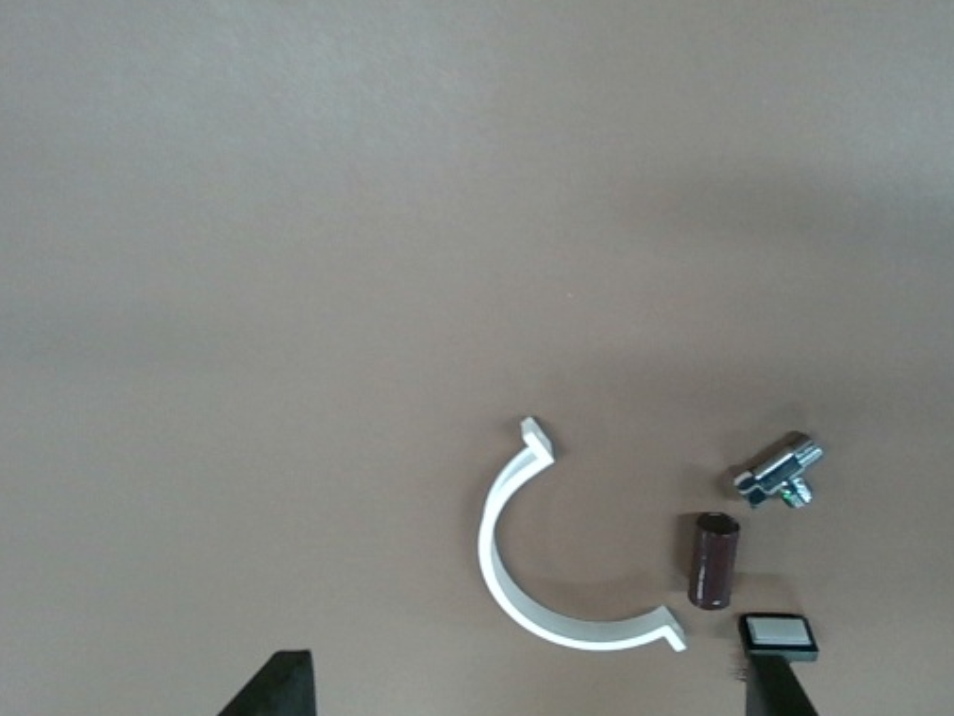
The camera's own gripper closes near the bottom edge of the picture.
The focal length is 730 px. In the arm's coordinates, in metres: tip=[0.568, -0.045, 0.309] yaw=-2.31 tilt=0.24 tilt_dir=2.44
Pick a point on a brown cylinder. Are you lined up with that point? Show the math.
Brown cylinder: at (715, 560)
Spot straight below the gripper: (553, 356)
Gap right in the picture ~ 0.103 m
Gap up in the picture ~ -0.137 m
Picture right, in the arm's axes = (cos(yaw), sin(yaw)) = (cos(-2.31), sin(-2.31)) = (-0.674, -0.739)
Picture up, in the arm's axes = (-sin(yaw), cos(yaw)) = (0.739, -0.674)
Move = gap right * picture right + gap up * picture up = 0.103 * (-0.674, -0.739) + (-0.137) * (0.739, -0.674) = (-0.171, 0.016) m
Goal = tip + move = (0.568, -0.045) + (-0.171, 0.016) = (0.397, -0.029) m
Length of the move = sqrt((-0.171)**2 + 0.016**2) = 0.172 m
Lined up (within 0.02 m)? 0.172 >= 0.02, so no
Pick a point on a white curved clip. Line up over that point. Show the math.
White curved clip: at (516, 601)
Spot straight below the gripper: (553, 356)
Gap right in the picture ~ -0.031 m
Gap up in the picture ~ -0.171 m
Picture right, in the arm's axes = (cos(yaw), sin(yaw)) = (cos(-2.31), sin(-2.31)) = (-0.674, -0.739)
Picture up, in the arm's axes = (-sin(yaw), cos(yaw)) = (0.739, -0.674)
Move = gap right * picture right + gap up * picture up = -0.031 * (-0.674, -0.739) + (-0.171) * (0.739, -0.674) = (-0.105, 0.138) m
Goal = tip + move = (0.568, -0.045) + (-0.105, 0.138) = (0.463, 0.093) m
Length of the move = sqrt((-0.105)**2 + 0.138**2) = 0.173 m
Lined up before moving (within 0.02 m)? 0.173 >= 0.02, so no
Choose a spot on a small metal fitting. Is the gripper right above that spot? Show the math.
Small metal fitting: at (781, 471)
Spot straight below the gripper: (553, 356)
Gap right in the picture ~ 0.144 m
Gap up in the picture ~ -0.076 m
Picture right, in the arm's axes = (cos(yaw), sin(yaw)) = (cos(-2.31), sin(-2.31)) = (-0.674, -0.739)
Picture up, in the arm's axes = (-sin(yaw), cos(yaw)) = (0.739, -0.674)
Move = gap right * picture right + gap up * picture up = 0.144 * (-0.674, -0.739) + (-0.076) * (0.739, -0.674) = (-0.153, -0.055) m
Goal = tip + move = (0.568, -0.045) + (-0.153, -0.055) = (0.415, -0.100) m
Length of the move = sqrt((-0.153)**2 + (-0.055)**2) = 0.163 m
Lined up (within 0.02 m)? 0.163 >= 0.02, so no
